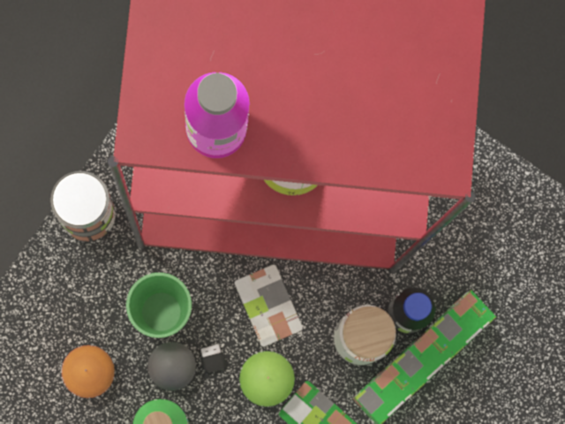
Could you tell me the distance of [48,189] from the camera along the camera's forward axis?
2710 mm

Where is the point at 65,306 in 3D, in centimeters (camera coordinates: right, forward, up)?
(-26.0, 184.0, -11.3)

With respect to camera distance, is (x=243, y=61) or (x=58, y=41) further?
(x=58, y=41)

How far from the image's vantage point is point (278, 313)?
1.85 m

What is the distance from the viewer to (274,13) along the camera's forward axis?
1325 millimetres

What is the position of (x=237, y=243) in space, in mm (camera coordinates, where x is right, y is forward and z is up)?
(-54, 1845, -38)

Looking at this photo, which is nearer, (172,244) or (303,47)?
(303,47)

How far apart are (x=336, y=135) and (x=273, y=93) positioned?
0.07 meters

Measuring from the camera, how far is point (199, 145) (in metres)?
1.27

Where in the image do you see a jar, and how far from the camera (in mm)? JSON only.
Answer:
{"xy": [365, 335], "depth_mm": 1743}

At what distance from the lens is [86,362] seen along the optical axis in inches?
69.94

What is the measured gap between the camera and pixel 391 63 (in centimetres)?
132.4

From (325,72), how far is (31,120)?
148.8 cm

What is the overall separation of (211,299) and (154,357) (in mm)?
109

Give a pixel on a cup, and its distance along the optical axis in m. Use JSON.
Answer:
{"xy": [158, 305], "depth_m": 1.842}

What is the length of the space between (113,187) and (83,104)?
35.39 inches

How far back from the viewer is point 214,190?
157.6 centimetres

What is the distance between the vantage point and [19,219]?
270.0 centimetres

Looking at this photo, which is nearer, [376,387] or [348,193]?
[348,193]
